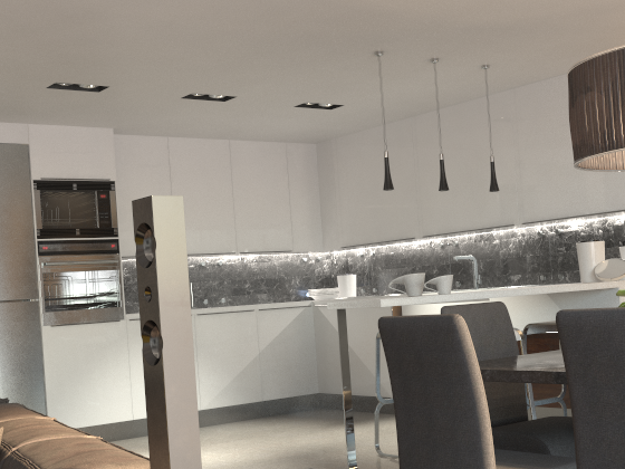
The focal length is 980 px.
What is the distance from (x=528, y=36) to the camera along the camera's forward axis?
232 inches

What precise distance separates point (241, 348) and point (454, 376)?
19.4 ft

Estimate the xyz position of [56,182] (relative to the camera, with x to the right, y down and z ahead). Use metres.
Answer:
(-1.97, -0.40, 7.73)

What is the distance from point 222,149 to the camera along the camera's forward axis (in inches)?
350

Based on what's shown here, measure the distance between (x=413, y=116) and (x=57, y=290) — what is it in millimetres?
3242

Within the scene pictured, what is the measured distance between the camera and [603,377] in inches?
91.0

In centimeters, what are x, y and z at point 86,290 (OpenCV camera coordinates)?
(-177, 45, 778)

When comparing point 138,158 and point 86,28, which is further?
point 138,158

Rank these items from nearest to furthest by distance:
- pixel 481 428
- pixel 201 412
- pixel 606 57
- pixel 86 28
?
1. pixel 481 428
2. pixel 606 57
3. pixel 86 28
4. pixel 201 412

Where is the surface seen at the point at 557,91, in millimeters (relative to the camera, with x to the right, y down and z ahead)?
(1772, -1035, 7075)

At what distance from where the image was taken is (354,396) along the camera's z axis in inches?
338

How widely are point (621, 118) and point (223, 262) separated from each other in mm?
6532

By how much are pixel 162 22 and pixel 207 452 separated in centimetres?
310

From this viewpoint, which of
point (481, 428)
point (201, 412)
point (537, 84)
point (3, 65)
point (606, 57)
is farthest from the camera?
point (201, 412)

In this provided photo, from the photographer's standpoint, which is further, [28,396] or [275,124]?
[275,124]

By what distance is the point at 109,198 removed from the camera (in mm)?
7974

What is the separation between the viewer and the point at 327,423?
7898 mm

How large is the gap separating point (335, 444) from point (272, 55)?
267 cm

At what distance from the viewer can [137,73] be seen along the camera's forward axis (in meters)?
6.22

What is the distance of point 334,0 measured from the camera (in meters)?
4.95

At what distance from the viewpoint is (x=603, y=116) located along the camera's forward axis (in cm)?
297

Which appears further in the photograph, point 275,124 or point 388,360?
point 275,124

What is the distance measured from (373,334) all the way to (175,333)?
250 inches
